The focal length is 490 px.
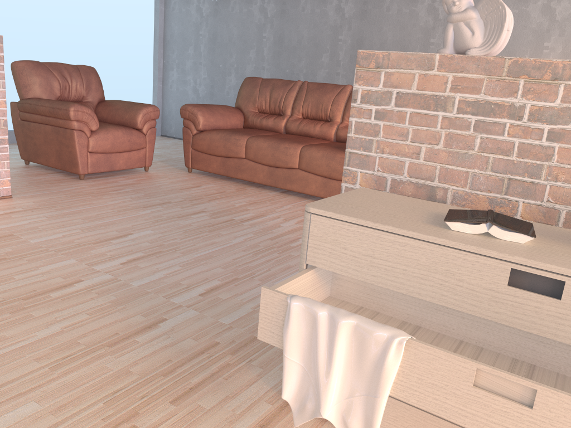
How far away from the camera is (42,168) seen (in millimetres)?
4403

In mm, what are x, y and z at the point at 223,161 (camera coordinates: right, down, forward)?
(-570, -483, 4533)

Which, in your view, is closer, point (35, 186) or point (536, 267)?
point (536, 267)

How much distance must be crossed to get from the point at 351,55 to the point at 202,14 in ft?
7.50

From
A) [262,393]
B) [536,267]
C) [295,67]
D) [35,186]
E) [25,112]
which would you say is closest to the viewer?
[536,267]

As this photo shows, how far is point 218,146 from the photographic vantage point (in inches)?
177

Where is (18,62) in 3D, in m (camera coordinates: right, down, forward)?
(-2.29, -1.30, 4.25)

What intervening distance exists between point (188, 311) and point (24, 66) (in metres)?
3.35

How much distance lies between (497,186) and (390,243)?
19.4 inches

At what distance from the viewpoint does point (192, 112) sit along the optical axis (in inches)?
182

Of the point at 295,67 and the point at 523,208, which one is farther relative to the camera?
the point at 295,67

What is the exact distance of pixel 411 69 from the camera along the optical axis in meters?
1.57

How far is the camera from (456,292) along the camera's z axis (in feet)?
3.77

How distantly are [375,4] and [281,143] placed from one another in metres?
2.22

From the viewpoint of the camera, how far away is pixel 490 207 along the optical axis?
1511mm

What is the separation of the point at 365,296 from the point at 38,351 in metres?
1.09

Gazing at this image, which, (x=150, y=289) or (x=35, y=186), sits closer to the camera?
(x=150, y=289)

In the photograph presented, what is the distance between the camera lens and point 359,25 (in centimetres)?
542

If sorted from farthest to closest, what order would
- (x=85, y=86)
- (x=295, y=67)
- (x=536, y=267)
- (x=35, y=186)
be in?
1. (x=295, y=67)
2. (x=85, y=86)
3. (x=35, y=186)
4. (x=536, y=267)

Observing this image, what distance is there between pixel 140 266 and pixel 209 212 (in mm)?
1108

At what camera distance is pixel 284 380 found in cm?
117

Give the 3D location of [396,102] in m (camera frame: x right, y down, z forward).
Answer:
(0.36, -0.36, 1.61)

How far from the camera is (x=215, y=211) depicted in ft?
11.6
